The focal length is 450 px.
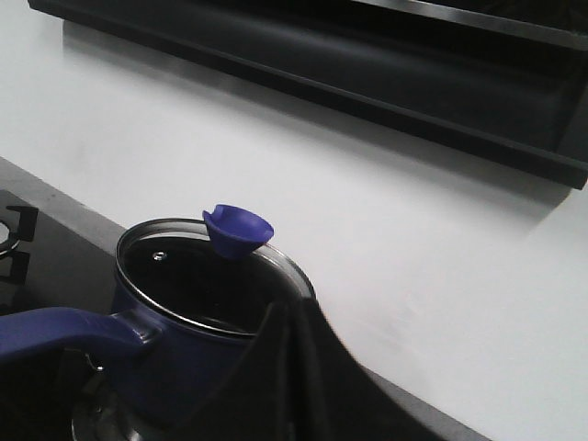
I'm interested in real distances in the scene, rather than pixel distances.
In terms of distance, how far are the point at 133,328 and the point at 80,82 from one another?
640 millimetres

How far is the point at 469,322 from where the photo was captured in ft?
1.797

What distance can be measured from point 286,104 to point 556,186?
1.146ft

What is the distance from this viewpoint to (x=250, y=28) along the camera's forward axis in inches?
23.23

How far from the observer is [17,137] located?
88.9 cm

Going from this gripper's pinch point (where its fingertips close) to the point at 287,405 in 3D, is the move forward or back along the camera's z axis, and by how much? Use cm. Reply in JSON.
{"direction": "back", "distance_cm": 4.7}

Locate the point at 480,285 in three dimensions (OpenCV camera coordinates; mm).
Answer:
(218, 88, 538)

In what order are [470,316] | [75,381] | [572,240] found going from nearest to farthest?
[75,381] < [572,240] < [470,316]

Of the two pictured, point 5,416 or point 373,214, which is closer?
point 5,416

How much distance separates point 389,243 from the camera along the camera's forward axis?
582 mm

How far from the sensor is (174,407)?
324mm

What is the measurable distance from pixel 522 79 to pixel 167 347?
0.427 metres

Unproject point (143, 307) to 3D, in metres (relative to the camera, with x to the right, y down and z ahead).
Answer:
(-0.107, 0.067, 0.314)

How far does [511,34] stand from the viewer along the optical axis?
448 mm

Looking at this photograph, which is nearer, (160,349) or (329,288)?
(160,349)

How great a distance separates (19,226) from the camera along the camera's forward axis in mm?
639

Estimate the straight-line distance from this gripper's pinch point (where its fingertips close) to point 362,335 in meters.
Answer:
0.520

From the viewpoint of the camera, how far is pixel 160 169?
0.740 m

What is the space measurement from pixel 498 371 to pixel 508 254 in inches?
5.54

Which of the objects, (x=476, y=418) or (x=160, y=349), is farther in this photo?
(x=476, y=418)

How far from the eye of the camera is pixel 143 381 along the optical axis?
32.5cm

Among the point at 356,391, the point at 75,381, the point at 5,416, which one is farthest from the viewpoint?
the point at 75,381

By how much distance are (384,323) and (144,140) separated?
1.572 feet

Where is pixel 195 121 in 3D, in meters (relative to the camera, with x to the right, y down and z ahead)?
(-0.159, -0.139, 0.700)

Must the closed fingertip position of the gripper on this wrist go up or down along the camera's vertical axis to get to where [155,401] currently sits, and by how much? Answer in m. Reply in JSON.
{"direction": "down", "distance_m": 0.105}

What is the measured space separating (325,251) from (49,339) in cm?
42.1

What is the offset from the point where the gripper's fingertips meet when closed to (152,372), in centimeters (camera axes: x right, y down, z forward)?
(-10.4, 8.2, 20.3)
